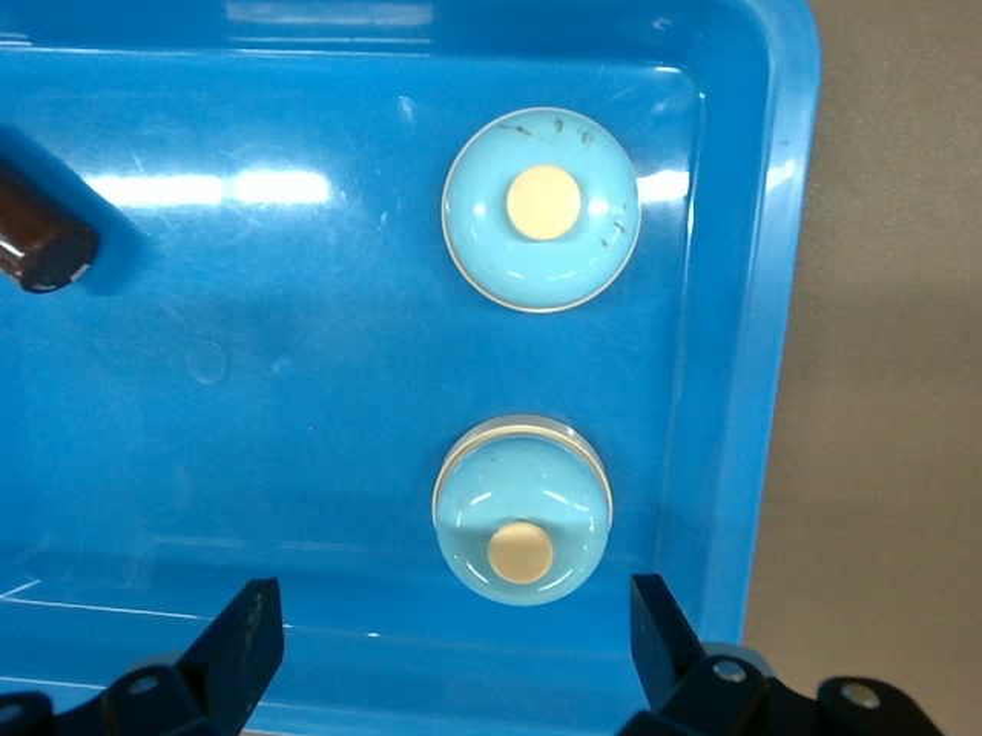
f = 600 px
If the dark capacitor at (49, 249) is the target, which direction of camera turn would correct the aim, right or left?
left
If the image were rotated by four quarter turns, would the dark capacitor at (49, 249) sit on the right or left?
left
